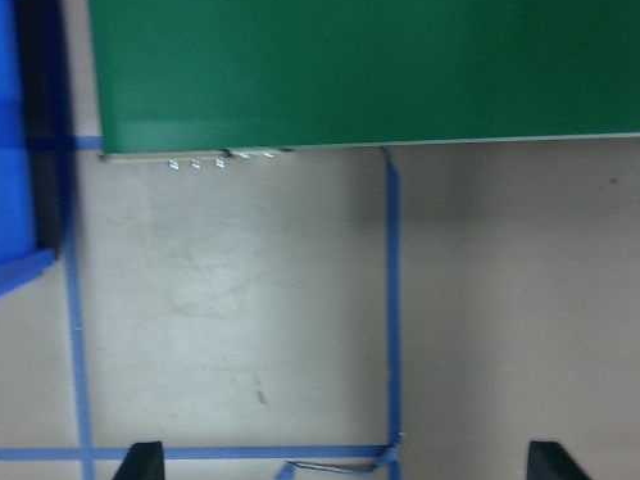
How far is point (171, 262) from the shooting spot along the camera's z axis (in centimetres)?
44.1

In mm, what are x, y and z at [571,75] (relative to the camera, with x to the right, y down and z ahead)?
(149, -98, 358)

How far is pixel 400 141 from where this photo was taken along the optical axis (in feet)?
1.18

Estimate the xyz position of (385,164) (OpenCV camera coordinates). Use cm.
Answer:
(4.7, -5.4, 43.3)

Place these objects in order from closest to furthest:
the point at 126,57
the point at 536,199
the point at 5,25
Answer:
the point at 126,57, the point at 5,25, the point at 536,199

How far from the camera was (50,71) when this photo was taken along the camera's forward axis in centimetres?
41.9

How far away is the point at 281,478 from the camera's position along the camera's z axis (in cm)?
46.6

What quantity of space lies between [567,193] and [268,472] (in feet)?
1.02

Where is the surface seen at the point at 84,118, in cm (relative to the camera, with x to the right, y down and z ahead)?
(-17.0, -8.7, 42.4)

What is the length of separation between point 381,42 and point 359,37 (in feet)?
0.04

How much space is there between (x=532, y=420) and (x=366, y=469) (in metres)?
0.13

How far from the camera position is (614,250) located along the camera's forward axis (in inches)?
17.52

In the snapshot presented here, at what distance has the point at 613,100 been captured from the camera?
360 mm

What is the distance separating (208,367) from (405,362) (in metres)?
0.15

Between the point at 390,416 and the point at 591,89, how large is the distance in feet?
0.89

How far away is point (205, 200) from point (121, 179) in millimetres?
64

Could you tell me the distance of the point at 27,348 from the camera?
17.68 inches

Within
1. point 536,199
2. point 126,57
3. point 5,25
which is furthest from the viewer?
point 536,199

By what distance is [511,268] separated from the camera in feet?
1.46

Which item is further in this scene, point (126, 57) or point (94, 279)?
point (94, 279)

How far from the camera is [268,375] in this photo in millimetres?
455

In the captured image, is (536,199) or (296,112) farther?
(536,199)

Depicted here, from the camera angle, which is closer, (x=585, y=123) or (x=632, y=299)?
(x=585, y=123)
